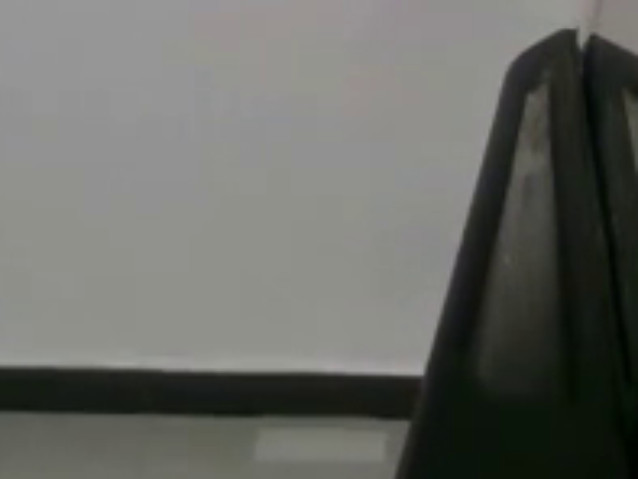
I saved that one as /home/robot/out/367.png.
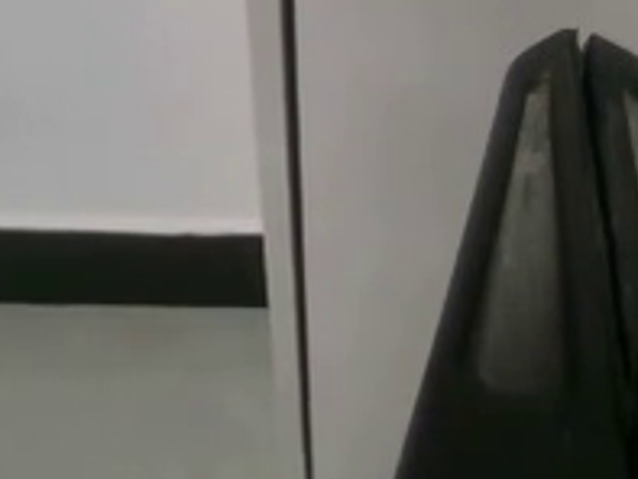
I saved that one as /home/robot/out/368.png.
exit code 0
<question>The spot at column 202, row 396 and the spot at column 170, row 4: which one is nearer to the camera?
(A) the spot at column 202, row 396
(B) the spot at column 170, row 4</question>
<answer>B</answer>
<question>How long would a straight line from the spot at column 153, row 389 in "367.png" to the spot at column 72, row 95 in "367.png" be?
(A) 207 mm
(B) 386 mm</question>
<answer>B</answer>
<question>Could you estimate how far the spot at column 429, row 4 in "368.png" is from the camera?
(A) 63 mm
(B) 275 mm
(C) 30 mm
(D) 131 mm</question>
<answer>B</answer>
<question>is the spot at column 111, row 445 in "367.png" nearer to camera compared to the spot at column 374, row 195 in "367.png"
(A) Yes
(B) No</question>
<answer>B</answer>
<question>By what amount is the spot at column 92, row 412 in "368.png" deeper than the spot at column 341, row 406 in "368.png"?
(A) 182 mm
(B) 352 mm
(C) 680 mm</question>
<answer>B</answer>
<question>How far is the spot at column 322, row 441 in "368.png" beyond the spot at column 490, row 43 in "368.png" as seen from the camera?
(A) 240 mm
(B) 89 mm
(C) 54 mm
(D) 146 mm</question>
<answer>D</answer>
